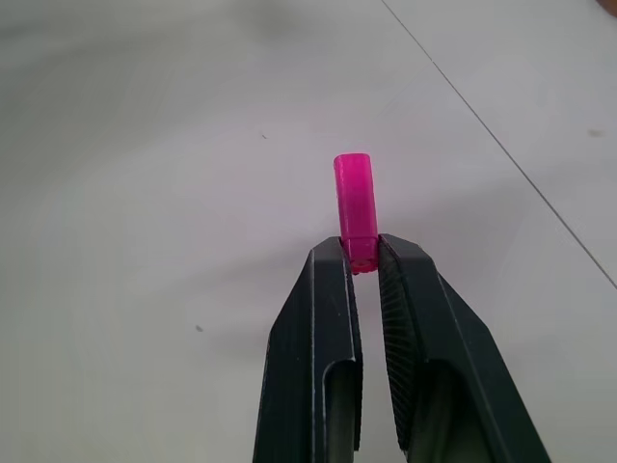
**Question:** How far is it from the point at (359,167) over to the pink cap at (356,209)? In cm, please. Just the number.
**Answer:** 1.2

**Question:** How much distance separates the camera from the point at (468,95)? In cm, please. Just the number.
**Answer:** 26.1

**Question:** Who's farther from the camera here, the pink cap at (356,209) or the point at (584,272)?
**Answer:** point at (584,272)

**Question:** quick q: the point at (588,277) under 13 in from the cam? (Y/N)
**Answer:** Y.

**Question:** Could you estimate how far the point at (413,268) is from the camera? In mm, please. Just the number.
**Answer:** 74

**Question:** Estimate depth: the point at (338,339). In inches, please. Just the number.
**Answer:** 2.4

